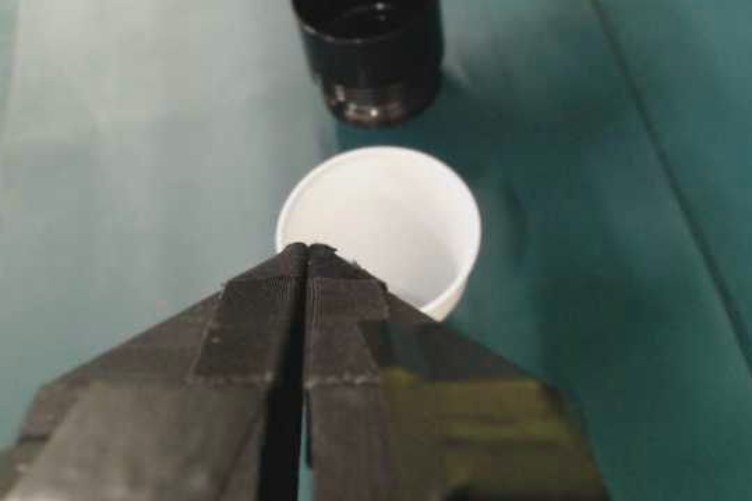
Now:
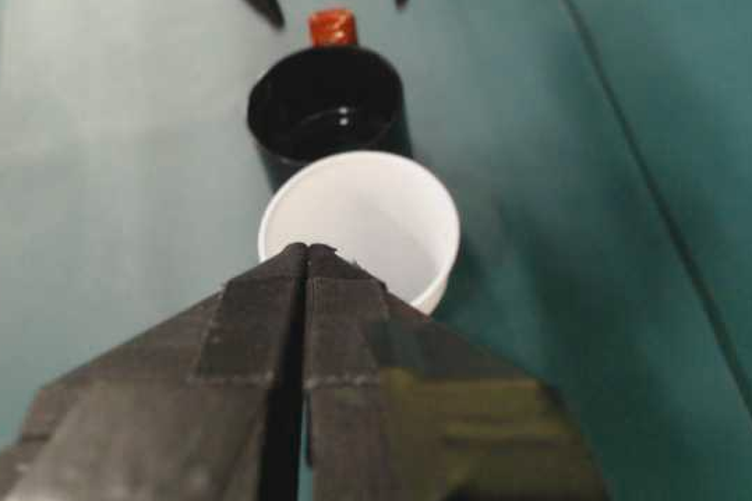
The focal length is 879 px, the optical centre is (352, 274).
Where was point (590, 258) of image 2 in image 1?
[612, 260]
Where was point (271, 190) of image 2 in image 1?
[292, 181]
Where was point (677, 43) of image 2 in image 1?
[702, 41]
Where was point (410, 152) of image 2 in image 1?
[430, 148]
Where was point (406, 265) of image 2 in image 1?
[427, 266]
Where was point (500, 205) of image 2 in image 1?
[521, 204]
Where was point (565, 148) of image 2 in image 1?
[588, 146]
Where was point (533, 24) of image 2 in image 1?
[556, 18]
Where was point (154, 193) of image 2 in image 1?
[169, 184]
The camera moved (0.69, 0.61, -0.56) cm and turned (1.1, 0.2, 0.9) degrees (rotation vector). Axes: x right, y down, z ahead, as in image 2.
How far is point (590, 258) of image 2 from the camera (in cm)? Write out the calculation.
In image 1: (612, 260)
Lens distortion: small
Corrected for the turn = (612, 260) rotated by (-1.1, -0.2, -0.9) degrees = (609, 273)
Parallax in x = 609 - 590 = 19 px
Pixels from centre = 609 - 352 = 257 px
Depth = (focal length * move right - pixels from centre * move ahead) / parallax = (879 * 0.69 - 257 * (-0.56)) / 19 = (606.51 - (-143.92)) / 19 = 750.43 / 19 = 39.5 cm
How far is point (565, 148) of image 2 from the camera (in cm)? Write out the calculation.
In image 1: (588, 146)
Lens distortion: small
Corrected for the turn = (588, 146) rotated by (-1.1, -0.2, -0.9) degrees = (582, 160)
Parallax in x = 582 - 565 = 17 px
Pixels from centre = 582 - 352 = 230 px
Depth = (focal length * move right - pixels from centre * move ahead) / parallax = (879 * 0.69 - 230 * (-0.56)) / 17 = (606.51 - (-128.8)) / 17 = 735.31 / 17 = 43.3 cm
